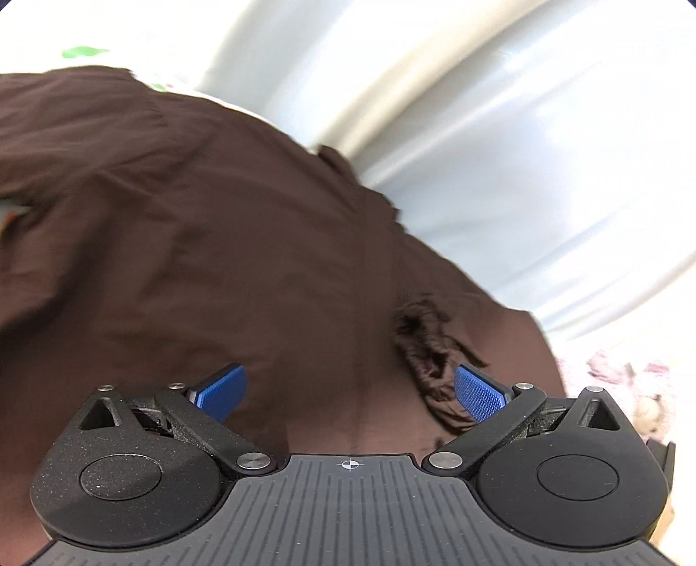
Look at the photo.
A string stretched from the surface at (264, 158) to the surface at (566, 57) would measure 41 cm.
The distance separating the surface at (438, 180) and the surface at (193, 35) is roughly 43 cm.
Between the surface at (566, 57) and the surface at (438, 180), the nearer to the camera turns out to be the surface at (566, 57).
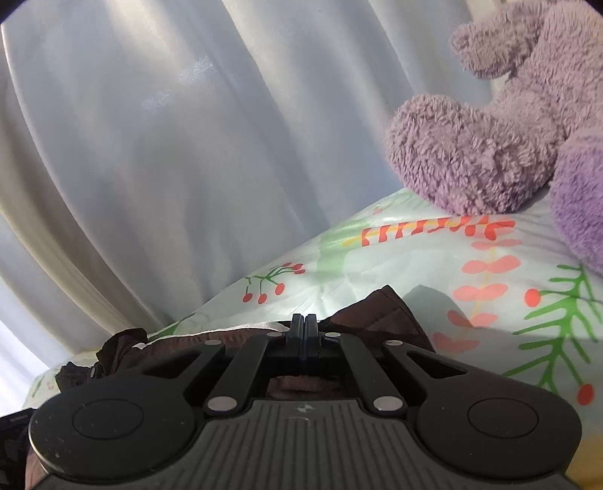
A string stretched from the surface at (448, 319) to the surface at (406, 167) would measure 11 cm.
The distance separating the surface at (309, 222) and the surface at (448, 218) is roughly 24 cm.
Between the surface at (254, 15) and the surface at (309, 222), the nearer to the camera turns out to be the surface at (254, 15).
